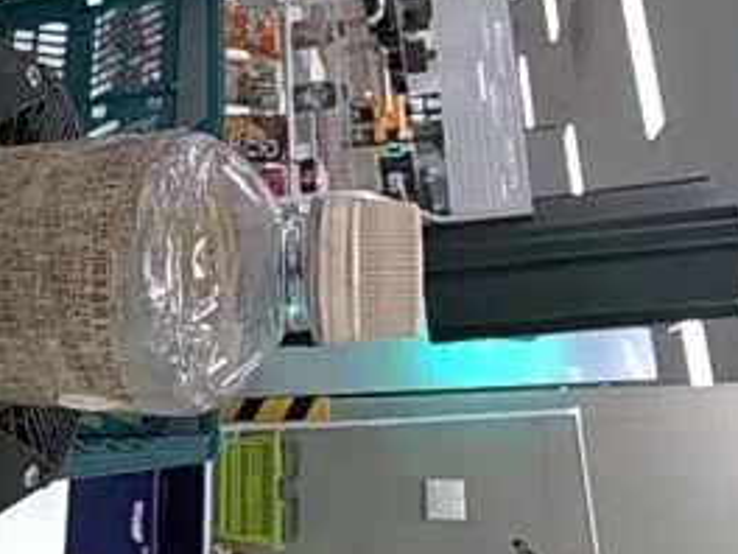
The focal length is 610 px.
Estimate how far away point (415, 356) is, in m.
2.15
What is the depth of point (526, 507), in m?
1.93
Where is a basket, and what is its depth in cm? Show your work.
Position in the image: (258, 468)
Edge pixels: (257, 437), (257, 544)
Span in pixels = 544 - 437 = 107 px
Real span ≈ 30.8 cm
Depth = focal length × real span / span in pixels = 610 × 30.8 / 107 = 175.6 cm
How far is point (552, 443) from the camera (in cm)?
195.7
